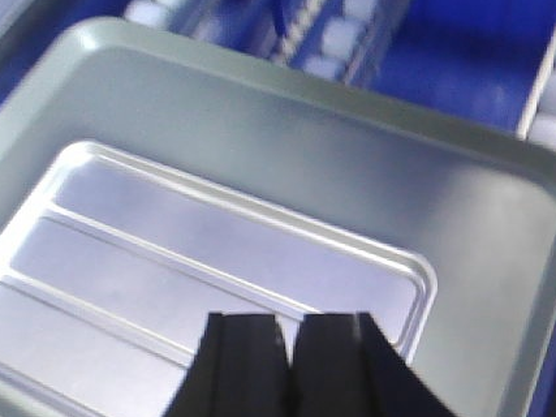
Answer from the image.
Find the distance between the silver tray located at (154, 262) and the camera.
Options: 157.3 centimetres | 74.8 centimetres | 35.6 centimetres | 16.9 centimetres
35.6 centimetres
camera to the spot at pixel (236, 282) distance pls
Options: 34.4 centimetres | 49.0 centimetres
34.4 centimetres
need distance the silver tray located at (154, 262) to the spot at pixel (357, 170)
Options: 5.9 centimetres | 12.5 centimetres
12.5 centimetres
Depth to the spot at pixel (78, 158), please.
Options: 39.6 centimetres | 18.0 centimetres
39.6 centimetres
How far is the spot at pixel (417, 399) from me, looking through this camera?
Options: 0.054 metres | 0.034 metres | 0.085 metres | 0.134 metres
0.085 metres
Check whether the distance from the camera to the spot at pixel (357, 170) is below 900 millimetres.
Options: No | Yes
Yes
